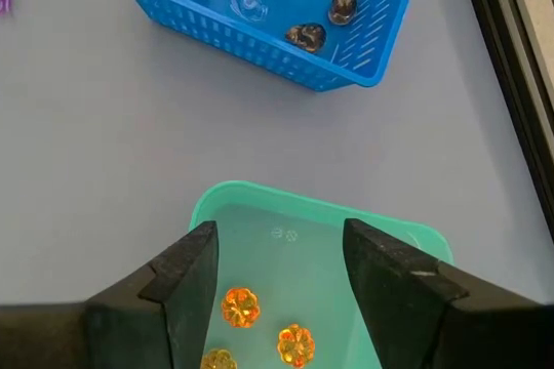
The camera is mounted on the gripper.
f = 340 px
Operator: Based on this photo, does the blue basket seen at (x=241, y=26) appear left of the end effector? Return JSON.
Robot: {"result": true}
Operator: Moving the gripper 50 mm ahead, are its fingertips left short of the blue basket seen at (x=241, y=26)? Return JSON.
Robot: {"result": true}
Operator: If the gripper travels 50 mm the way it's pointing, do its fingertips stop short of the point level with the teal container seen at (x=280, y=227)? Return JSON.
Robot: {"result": true}
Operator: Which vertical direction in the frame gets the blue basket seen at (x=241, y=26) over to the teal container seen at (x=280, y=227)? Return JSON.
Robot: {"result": "down"}
